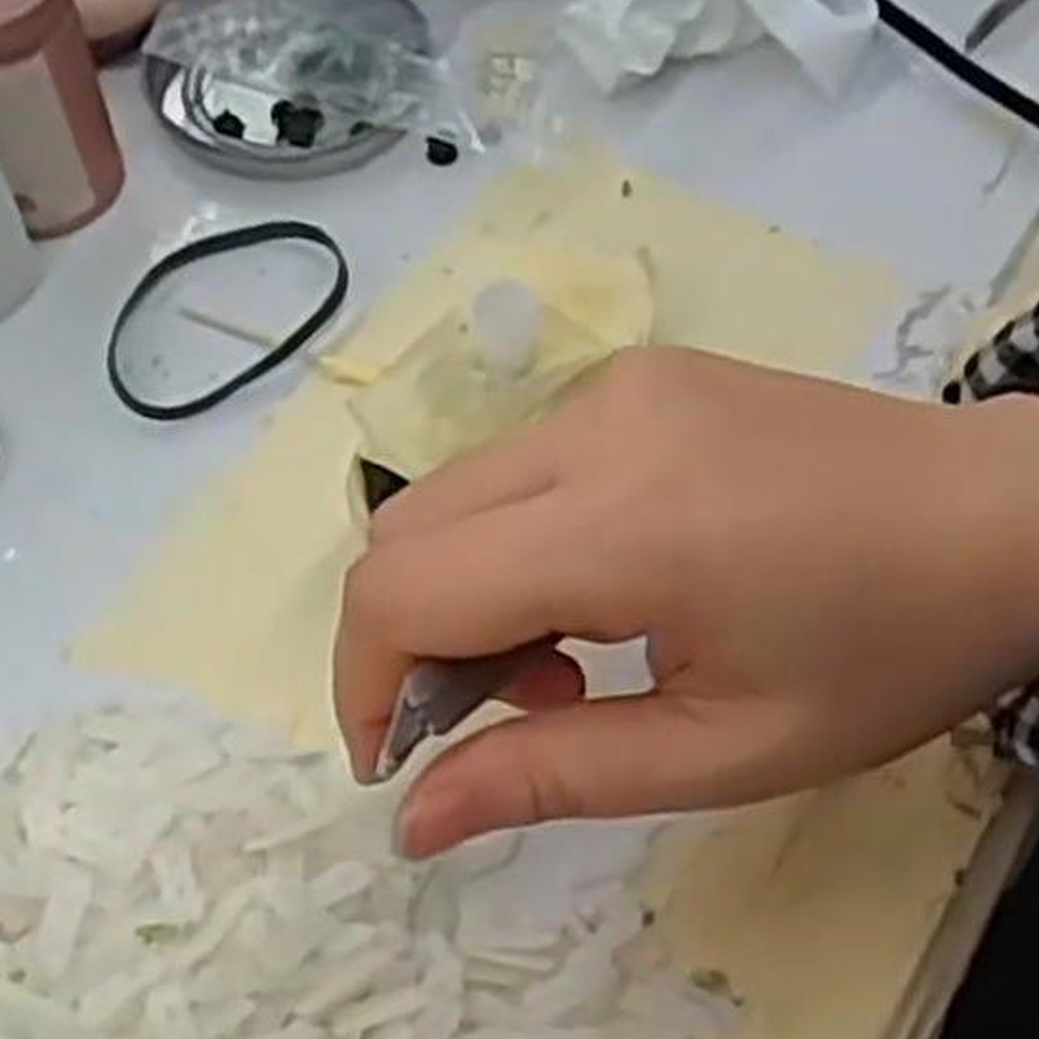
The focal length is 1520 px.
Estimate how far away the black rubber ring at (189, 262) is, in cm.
38.7
